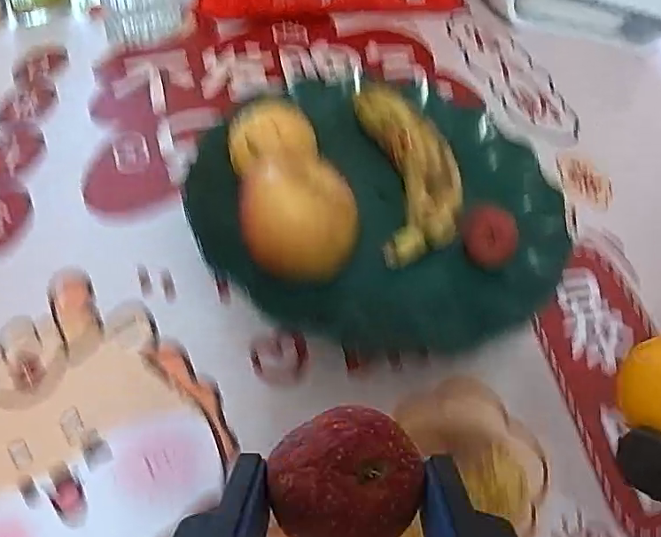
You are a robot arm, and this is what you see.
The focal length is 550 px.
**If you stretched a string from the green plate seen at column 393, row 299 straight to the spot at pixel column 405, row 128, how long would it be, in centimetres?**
My estimate is 11.9 cm.

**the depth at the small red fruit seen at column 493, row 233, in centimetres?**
About 30.6 cm.

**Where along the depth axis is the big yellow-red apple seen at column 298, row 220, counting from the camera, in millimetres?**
Its depth is about 262 mm.

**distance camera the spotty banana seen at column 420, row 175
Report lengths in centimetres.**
About 32.0 cm.

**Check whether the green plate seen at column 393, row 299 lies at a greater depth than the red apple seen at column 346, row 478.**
yes

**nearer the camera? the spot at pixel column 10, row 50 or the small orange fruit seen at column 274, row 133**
Pretty sure it's the small orange fruit seen at column 274, row 133.

